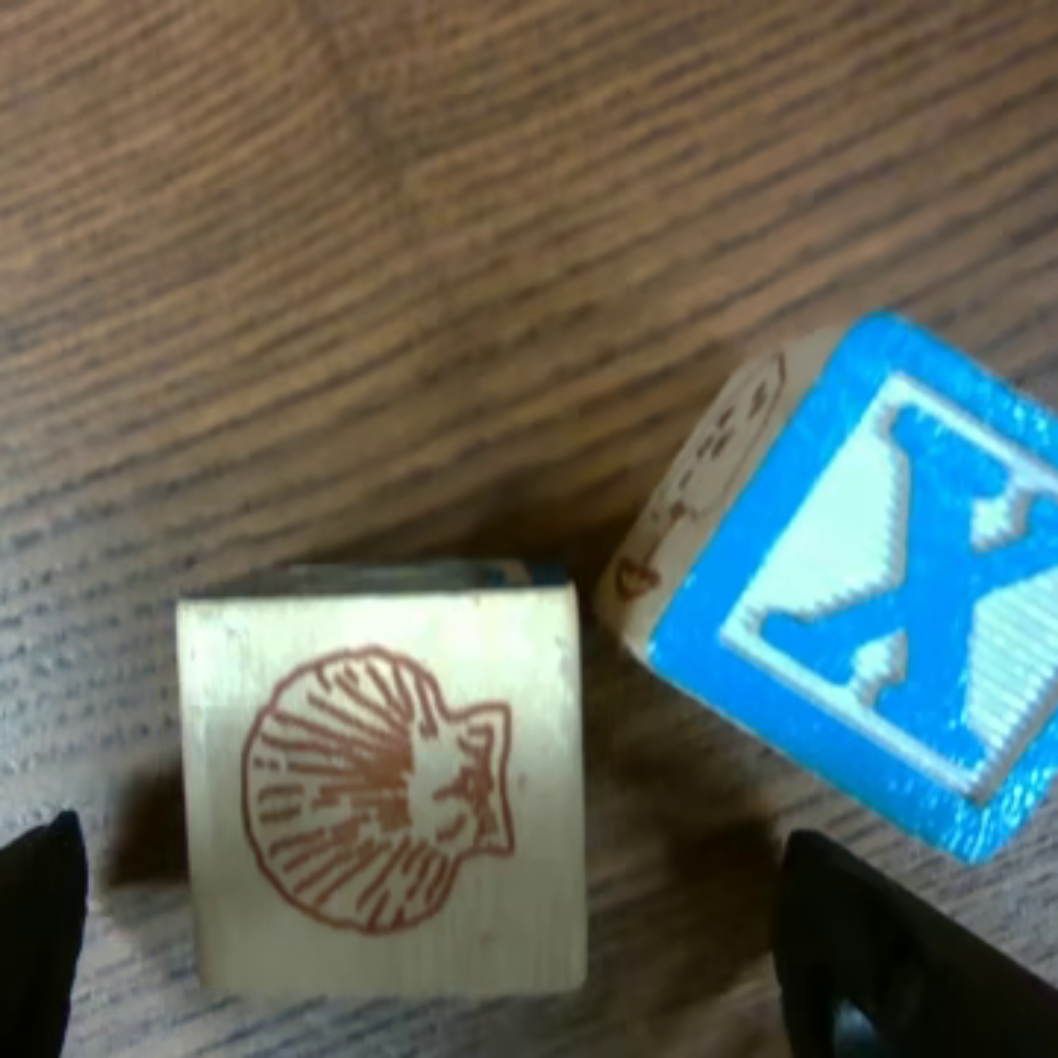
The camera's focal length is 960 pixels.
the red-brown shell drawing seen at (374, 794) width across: 1.9 cm.
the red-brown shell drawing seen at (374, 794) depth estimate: 6.9 cm.
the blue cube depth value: 6.6 cm.
